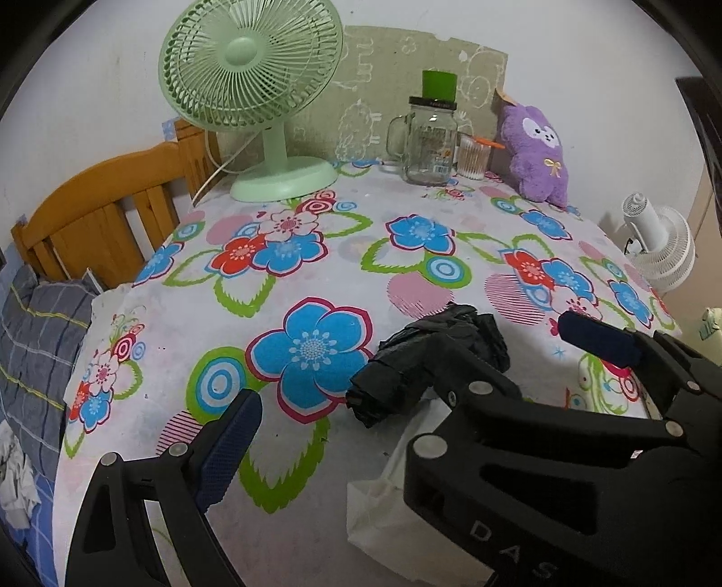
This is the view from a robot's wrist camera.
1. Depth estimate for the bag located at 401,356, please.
~0.140 m
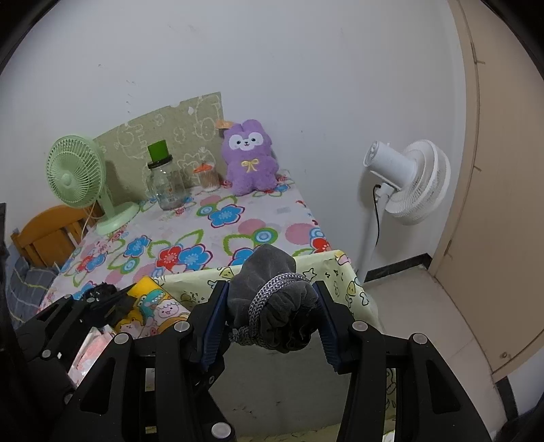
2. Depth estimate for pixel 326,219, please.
~0.792 m
